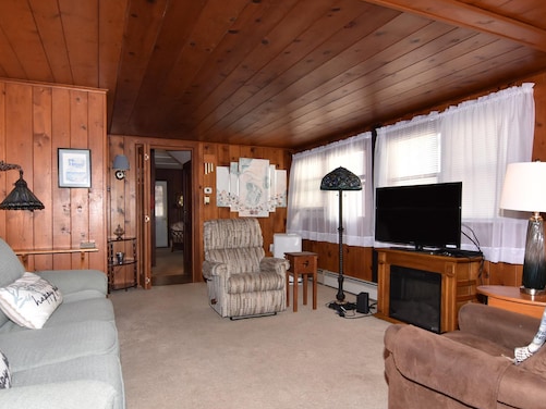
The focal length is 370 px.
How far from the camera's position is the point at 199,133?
5.33 m

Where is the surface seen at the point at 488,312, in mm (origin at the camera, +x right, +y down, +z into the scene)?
(1180, 596, 2032)

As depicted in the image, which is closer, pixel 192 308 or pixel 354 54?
pixel 354 54

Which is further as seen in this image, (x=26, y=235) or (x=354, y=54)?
(x=26, y=235)

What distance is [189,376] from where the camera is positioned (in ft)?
8.11

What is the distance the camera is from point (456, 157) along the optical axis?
11.7 ft

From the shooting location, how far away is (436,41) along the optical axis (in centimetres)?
247

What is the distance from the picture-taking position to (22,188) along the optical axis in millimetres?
2849

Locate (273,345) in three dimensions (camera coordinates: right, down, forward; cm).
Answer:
(0, 120, 308)

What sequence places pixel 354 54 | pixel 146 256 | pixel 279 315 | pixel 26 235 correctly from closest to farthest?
pixel 354 54, pixel 26 235, pixel 279 315, pixel 146 256

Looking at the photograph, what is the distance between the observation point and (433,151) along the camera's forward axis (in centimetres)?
387

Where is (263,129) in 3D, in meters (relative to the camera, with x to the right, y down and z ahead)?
(-0.14, -1.03, 5.11)

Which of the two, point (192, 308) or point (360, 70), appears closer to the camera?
point (360, 70)

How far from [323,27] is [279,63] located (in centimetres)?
61

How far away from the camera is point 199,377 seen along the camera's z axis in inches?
96.7

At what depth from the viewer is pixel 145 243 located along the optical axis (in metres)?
5.34

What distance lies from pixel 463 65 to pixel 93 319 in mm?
3139

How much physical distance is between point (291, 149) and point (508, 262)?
162 inches

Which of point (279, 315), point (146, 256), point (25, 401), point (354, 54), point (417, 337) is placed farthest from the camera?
point (146, 256)

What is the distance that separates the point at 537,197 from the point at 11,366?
9.70ft

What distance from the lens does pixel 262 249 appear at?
4452 mm

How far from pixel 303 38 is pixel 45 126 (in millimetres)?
2452

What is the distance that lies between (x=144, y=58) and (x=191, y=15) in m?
0.76
